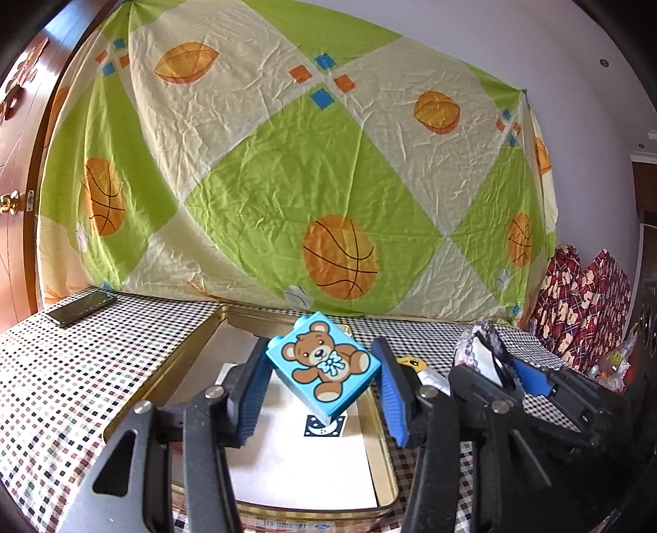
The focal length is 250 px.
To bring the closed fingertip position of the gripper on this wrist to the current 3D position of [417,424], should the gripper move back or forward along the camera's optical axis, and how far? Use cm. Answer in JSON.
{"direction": "back", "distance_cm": 6.7}

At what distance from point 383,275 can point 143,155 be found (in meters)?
0.551

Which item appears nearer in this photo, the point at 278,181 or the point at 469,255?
the point at 278,181

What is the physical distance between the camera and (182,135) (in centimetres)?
35.4

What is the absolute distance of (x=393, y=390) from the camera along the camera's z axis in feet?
0.262

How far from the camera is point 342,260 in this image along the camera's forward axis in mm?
474

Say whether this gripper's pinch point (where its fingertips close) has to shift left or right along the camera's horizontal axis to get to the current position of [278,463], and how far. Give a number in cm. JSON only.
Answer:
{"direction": "left", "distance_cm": 3.4}

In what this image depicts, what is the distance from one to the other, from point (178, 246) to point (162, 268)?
0.056m

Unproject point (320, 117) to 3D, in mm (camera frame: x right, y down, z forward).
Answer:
(0, -305, 399)

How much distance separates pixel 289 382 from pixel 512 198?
2.449ft

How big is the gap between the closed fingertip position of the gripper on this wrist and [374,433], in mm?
111

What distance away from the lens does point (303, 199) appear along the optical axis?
0.433 m

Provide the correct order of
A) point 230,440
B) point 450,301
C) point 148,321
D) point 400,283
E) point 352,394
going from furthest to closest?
point 450,301, point 400,283, point 148,321, point 352,394, point 230,440

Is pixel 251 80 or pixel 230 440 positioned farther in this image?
pixel 251 80

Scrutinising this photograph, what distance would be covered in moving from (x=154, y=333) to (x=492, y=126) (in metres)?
0.899

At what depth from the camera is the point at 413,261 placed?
0.505 metres

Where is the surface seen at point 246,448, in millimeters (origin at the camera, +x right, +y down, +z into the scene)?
(-62, 141, 170)

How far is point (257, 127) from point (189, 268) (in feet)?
0.973

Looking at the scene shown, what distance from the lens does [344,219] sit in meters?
0.456

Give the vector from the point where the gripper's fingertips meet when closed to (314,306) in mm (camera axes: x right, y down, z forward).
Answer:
(-13, 19, 384)

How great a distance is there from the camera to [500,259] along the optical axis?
21.91 inches

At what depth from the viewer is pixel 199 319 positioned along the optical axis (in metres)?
0.409

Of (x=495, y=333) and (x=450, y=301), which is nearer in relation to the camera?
(x=495, y=333)

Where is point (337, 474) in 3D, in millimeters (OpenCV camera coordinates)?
(13, 157, 158)

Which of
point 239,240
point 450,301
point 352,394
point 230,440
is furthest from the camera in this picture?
point 450,301

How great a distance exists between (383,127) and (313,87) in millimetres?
161

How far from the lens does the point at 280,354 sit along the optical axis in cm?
10.0
